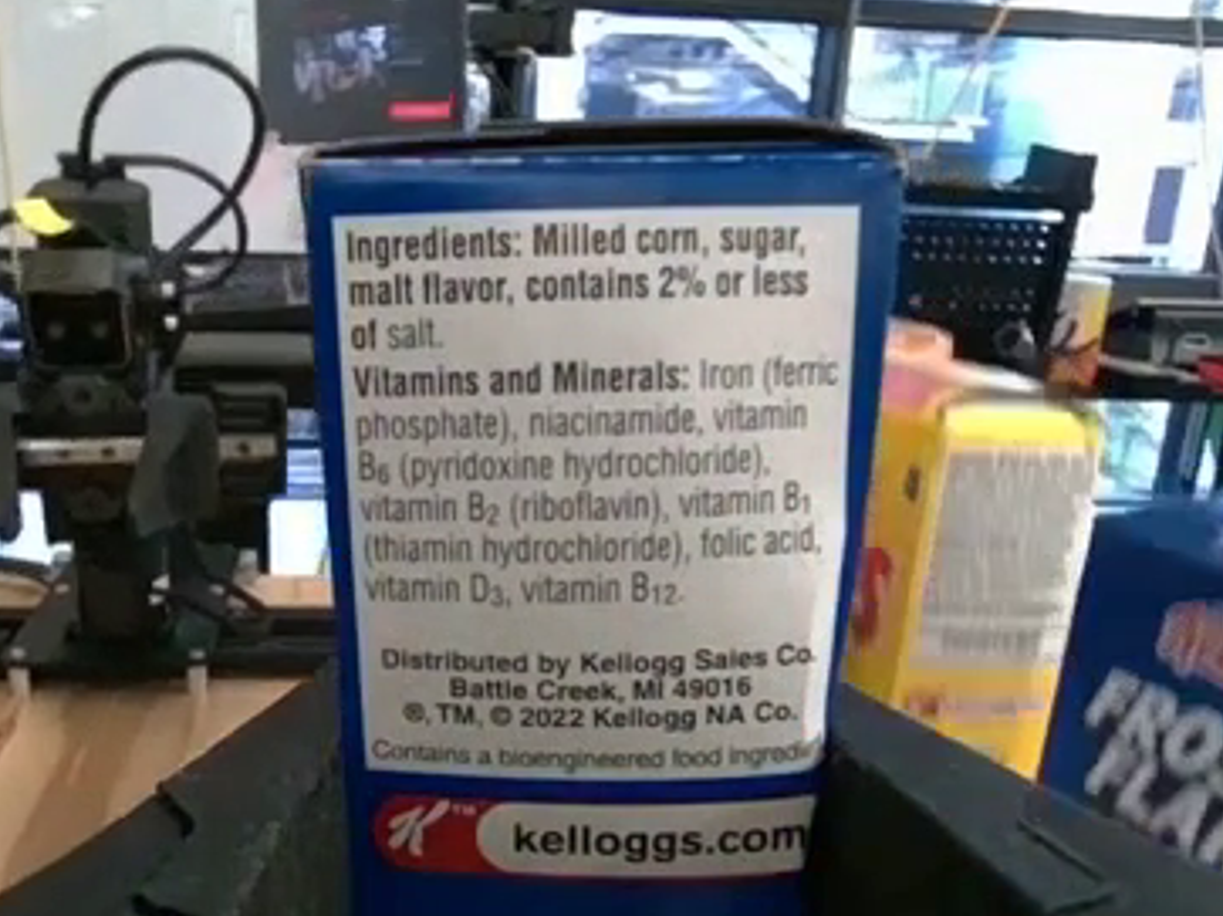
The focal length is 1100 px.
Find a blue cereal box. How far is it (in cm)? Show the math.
Pixel: (603, 288)
Endpoints: (339, 618), (842, 618)
Apparent size = 842 − 339 = 503 px
True size ≈ 3.6 cm
Distance from the camera = focal length × true size / apparent size = 1100 × 3.6 / 503 = 7.9 cm
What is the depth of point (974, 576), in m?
0.235
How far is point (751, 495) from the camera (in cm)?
7.6
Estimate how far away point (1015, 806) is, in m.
0.071
